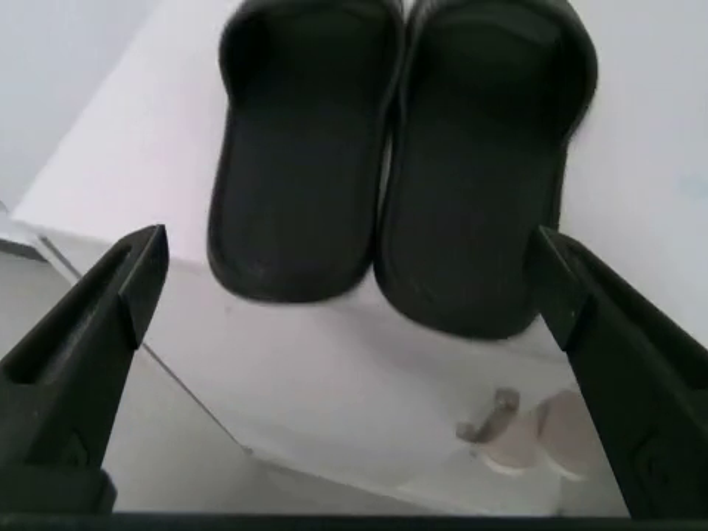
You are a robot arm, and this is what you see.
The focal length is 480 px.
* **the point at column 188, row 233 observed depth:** 0.256 metres
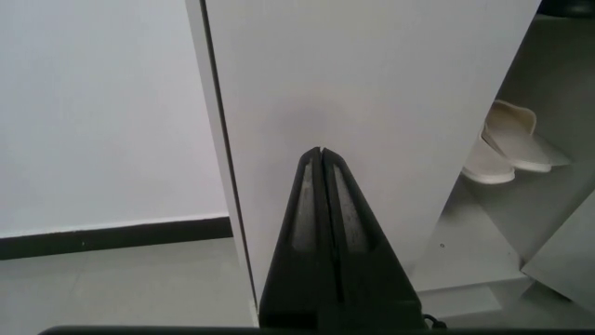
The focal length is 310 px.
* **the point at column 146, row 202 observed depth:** 0.716 metres
